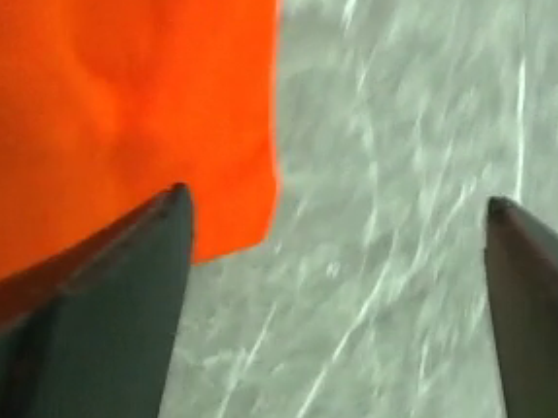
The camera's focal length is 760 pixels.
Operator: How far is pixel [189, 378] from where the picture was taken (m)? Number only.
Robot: 0.311
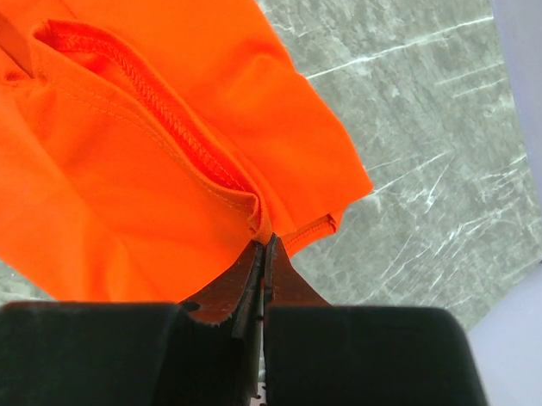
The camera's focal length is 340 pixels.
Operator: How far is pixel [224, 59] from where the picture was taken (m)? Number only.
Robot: 0.223
